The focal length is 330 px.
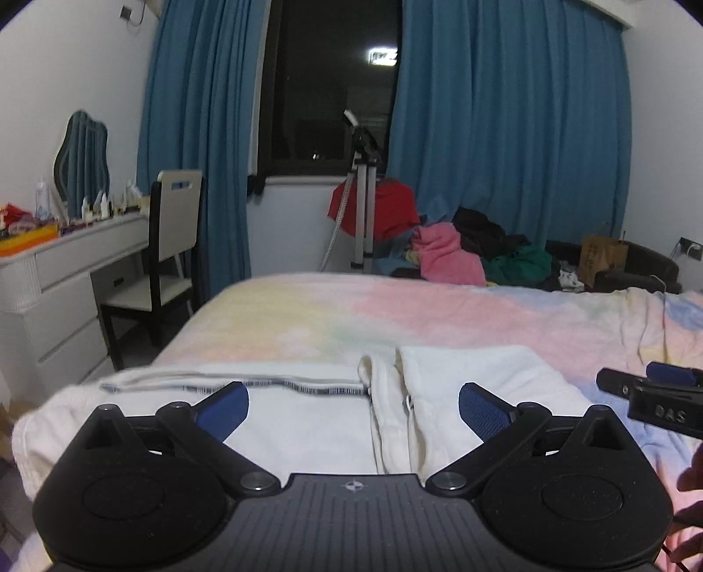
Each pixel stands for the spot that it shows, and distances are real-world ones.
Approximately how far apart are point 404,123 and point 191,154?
1177 mm

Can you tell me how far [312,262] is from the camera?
1.900 meters

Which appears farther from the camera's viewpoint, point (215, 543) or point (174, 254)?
point (174, 254)

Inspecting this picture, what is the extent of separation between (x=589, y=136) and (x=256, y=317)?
2228 millimetres

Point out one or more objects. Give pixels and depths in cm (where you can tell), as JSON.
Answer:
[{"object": "white dresser", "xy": [66, 282]}, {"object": "white garment", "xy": [308, 418], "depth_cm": 35.4}, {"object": "pastel multicoloured cover", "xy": [418, 313], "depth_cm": 66.6}, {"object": "tripod", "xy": [363, 198], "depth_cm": 126.0}]

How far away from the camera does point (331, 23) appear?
55.85 inches

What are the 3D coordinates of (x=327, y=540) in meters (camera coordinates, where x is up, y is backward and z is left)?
(-0.041, -0.047, 0.005)

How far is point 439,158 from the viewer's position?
5.154 feet

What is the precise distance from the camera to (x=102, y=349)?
1004 mm

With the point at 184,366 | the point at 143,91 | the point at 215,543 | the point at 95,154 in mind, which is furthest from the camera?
the point at 143,91

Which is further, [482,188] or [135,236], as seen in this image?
[482,188]

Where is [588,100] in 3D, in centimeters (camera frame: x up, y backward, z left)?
(133.6, -141.6, -152.7)

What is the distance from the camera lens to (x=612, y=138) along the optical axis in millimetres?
1503

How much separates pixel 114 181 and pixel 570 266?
8.845 feet

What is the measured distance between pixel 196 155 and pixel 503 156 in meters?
1.716

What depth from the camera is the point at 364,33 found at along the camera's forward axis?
144.3 cm

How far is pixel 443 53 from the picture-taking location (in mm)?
1348

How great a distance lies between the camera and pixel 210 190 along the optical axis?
1.581 m
